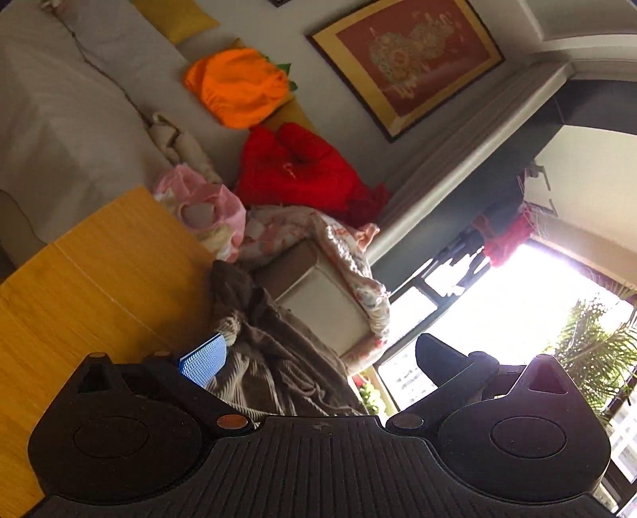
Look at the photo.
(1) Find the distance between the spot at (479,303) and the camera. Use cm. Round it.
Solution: 266 centimeters from the camera.
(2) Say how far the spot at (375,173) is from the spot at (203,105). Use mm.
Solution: My estimate is 896 millimeters.
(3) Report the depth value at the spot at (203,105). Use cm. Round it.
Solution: 94 centimeters from the camera.
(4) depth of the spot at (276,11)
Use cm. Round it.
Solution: Somewhere near 105 centimeters.
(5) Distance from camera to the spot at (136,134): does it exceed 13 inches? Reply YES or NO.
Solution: YES
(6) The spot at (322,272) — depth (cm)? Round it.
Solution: About 63 centimeters from the camera.
